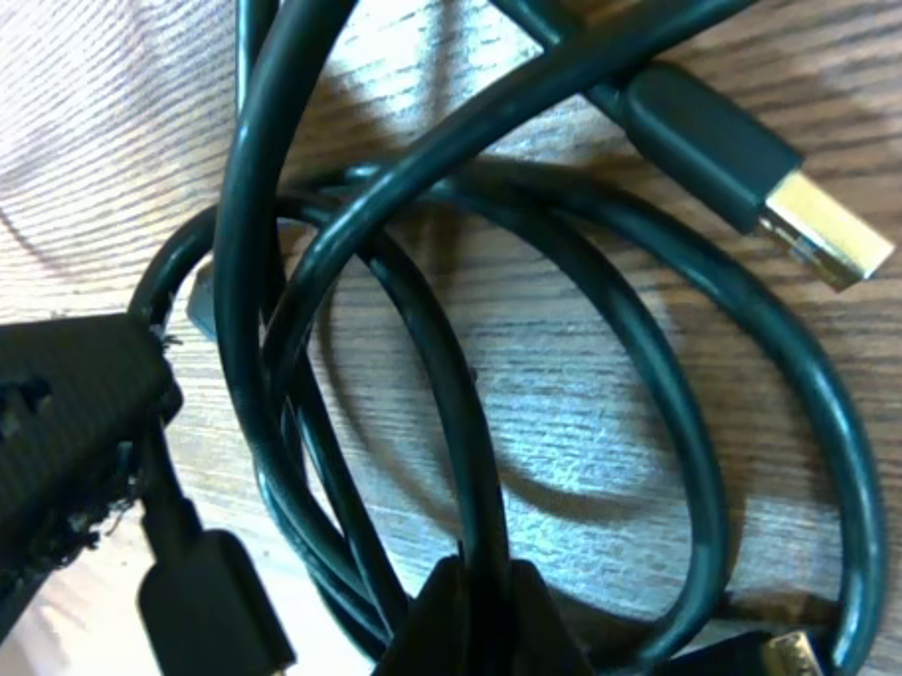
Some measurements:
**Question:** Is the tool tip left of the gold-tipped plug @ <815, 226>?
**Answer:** Yes.

